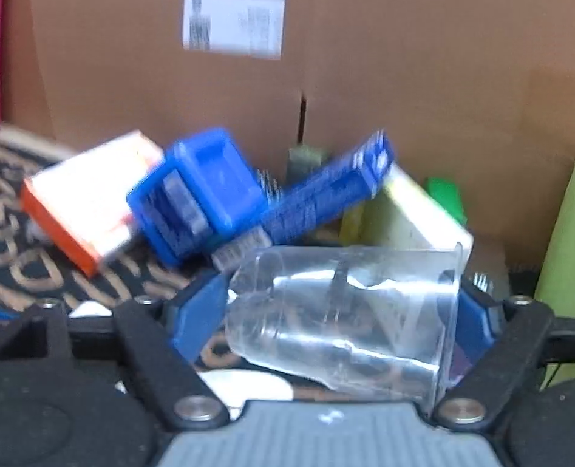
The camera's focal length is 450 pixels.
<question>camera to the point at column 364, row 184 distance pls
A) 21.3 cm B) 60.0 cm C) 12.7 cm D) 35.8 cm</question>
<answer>A)</answer>
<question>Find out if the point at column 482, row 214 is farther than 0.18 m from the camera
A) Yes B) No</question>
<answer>A)</answer>
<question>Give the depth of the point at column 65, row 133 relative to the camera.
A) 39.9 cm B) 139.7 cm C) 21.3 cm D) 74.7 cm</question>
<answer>A)</answer>
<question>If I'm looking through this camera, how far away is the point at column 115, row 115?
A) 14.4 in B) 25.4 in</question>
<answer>A)</answer>
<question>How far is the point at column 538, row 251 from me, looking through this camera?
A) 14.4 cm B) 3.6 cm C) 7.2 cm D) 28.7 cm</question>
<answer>D)</answer>
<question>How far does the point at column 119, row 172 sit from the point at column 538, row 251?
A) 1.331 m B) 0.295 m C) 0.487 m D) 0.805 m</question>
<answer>B)</answer>
